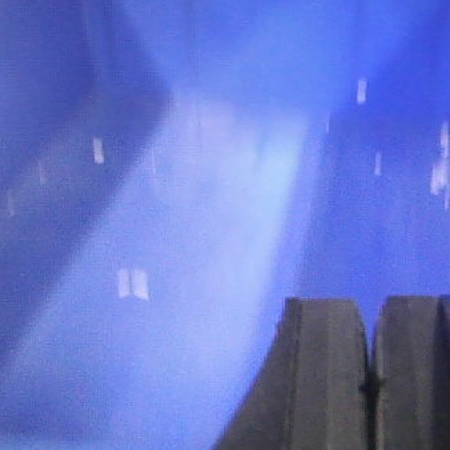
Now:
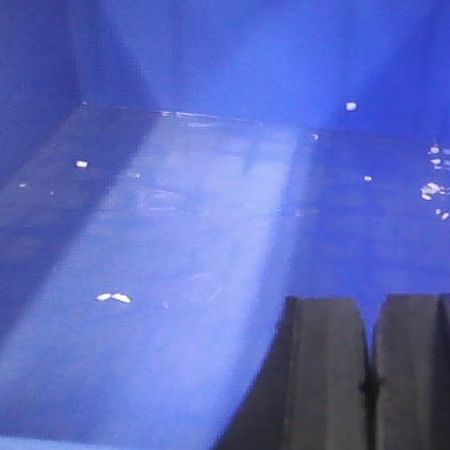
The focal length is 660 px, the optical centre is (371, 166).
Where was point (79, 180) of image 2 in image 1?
[96, 171]
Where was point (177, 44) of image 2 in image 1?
[189, 35]
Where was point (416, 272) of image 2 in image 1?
[424, 265]
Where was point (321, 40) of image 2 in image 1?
[331, 31]
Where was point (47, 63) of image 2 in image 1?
[61, 55]
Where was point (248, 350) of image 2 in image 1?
[261, 344]
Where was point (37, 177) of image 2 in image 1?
[55, 170]
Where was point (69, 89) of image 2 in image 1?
[84, 80]
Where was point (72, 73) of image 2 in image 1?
[86, 64]
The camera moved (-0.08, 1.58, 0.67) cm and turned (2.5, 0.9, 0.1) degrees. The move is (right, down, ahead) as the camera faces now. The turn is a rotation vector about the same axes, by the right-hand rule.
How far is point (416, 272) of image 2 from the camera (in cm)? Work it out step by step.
In image 1: (424, 265)
Lens distortion: small
Without the rotation = (424, 265) rotated by (-2.5, -0.9, -0.1) degrees = (414, 294)
Disparity in y = 294 − 272 = 22 px
Pixels from centre = 294 − 166 = 128 px
Depth = (focal length × move down − pixels from centre × move ahead) ÷ disparity = (660 × 1.58 − 128 × 0.67) ÷ 22 = (1042.8 − 85.76) ÷ 22 = 957.04 ÷ 22 = 43.5 cm
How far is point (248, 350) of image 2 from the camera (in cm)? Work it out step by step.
In image 1: (261, 344)
Lens distortion: small
Without the rotation = (261, 344) rotated by (-2.5, -0.9, -0.1) degrees = (249, 376)
Disparity in y = 376 − 350 = 26 px
Pixels from centre = 376 − 166 = 210 px
Depth = (focal length × move down − pixels from centre × move ahead) ÷ disparity = (660 × 1.58 − 210 × 0.67) ÷ 26 = (1042.8 − 140.7) ÷ 26 = 902.1 ÷ 26 = 34.7 cm
